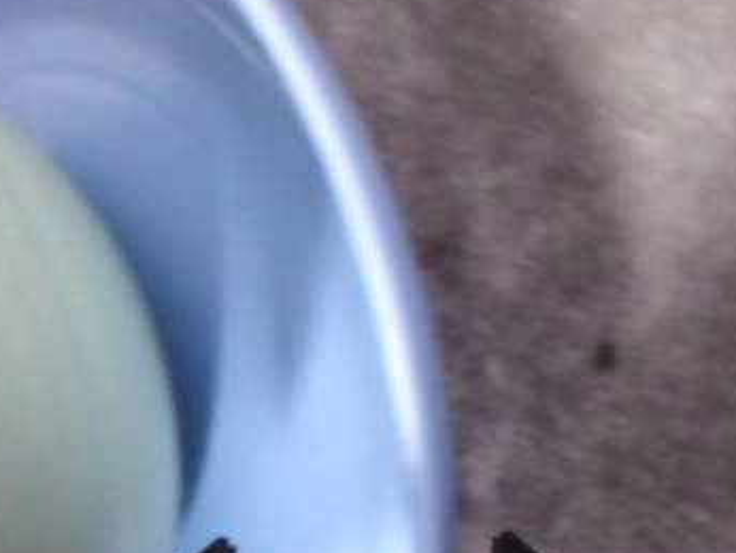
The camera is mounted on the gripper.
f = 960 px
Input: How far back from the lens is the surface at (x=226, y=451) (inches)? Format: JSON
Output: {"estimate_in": 6.3}
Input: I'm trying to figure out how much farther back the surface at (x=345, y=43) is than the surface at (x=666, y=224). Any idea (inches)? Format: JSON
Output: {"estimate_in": 1.0}
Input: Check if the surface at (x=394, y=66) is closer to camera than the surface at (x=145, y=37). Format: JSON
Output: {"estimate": true}
